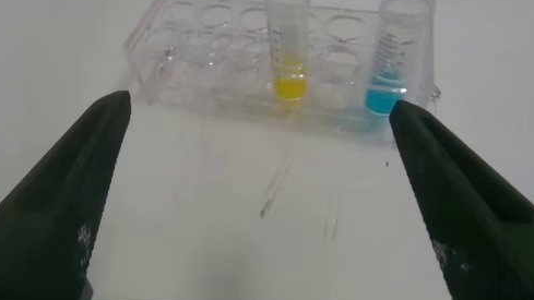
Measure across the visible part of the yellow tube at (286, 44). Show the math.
Actual size ≈ 2.8 cm
Opposite edges: (270, 44), (307, 44)
Size in the image = 307 - 270 = 37 px
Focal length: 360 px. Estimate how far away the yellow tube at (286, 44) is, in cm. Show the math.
Distance = focal length · actual size / size in the image = 360 · 2.8 / 37 = 27.2 cm
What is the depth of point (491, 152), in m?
0.281
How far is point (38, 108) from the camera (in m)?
0.367
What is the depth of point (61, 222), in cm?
8.0
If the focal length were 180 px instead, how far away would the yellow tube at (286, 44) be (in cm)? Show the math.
Distance = focal length · actual size / size in the image = 180 · 2.8 / 37 = 13.6 cm
